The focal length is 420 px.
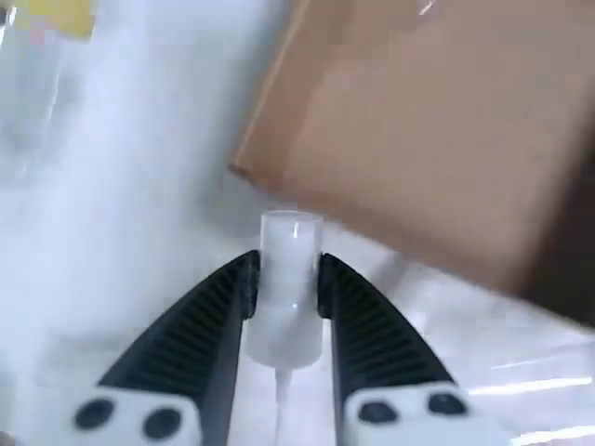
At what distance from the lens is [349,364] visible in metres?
0.094

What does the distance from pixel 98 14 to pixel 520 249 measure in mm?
246

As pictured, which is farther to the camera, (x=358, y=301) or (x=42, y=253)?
(x=42, y=253)

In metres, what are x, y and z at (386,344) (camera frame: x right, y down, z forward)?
(0.019, 0.029, 0.099)

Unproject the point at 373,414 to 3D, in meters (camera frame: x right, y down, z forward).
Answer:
(0.012, 0.035, 0.077)

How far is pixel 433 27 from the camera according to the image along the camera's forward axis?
197mm

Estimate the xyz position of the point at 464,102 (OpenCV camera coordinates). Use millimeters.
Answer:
(72, -55, 192)

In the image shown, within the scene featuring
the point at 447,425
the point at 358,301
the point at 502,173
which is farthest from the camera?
the point at 502,173

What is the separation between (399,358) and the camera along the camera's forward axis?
95 millimetres

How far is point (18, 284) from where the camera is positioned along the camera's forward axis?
0.725 feet

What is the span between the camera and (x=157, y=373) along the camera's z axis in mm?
88

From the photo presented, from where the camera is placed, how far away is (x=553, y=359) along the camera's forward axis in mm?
183

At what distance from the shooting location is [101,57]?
0.744 ft

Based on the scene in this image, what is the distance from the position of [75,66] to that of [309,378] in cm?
20.5

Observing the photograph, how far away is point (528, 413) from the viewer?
0.183m

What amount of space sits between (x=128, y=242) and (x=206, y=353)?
0.454 ft

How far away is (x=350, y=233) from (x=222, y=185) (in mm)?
68

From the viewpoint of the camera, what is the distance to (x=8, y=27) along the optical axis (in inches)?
9.41

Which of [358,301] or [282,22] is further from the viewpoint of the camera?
[282,22]

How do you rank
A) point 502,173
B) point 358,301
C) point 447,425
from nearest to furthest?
point 447,425
point 358,301
point 502,173

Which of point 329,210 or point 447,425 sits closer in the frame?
point 447,425

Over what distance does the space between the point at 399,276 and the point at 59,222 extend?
0.177 m

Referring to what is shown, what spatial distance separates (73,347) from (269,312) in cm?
13.4
